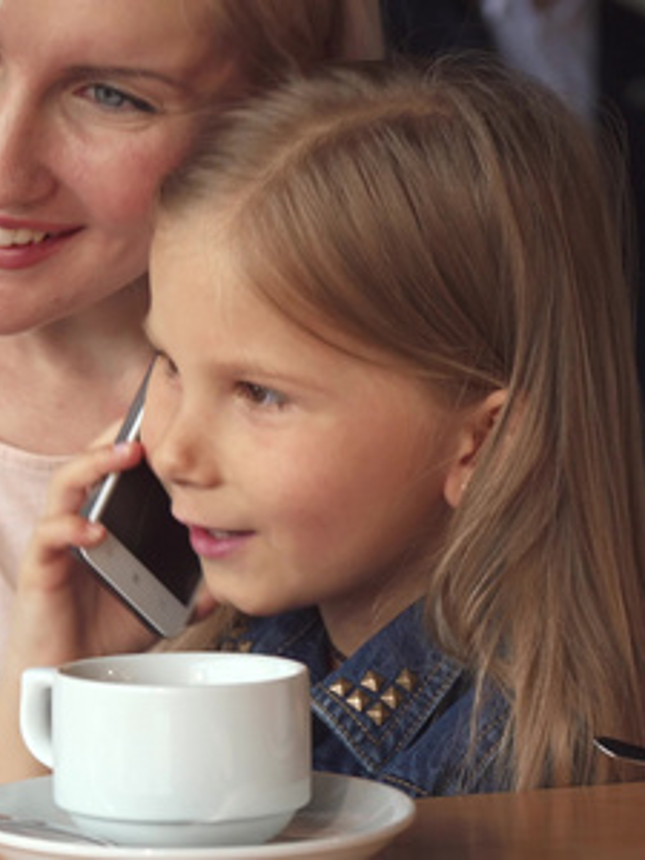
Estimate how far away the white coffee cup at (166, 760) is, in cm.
111.5
